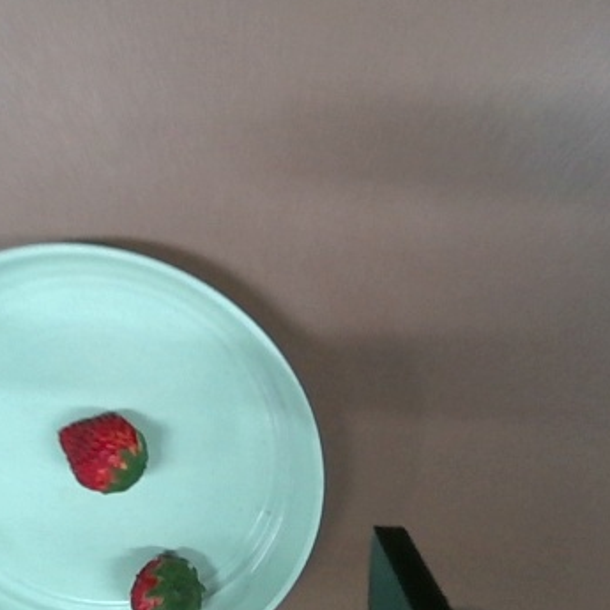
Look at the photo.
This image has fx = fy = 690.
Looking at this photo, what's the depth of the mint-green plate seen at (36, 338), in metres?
about 0.29m
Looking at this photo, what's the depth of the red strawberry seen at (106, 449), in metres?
about 0.27m
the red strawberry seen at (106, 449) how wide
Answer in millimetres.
about 31mm
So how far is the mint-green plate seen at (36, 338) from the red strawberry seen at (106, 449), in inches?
about 2in
